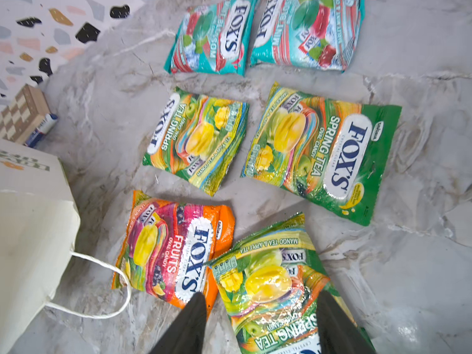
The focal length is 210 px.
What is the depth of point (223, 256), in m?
0.260
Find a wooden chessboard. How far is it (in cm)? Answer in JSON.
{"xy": [18, 120], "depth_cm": 47.7}
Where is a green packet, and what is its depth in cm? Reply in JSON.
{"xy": [321, 143], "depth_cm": 24.8}
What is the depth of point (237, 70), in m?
0.316
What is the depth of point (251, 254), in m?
0.246
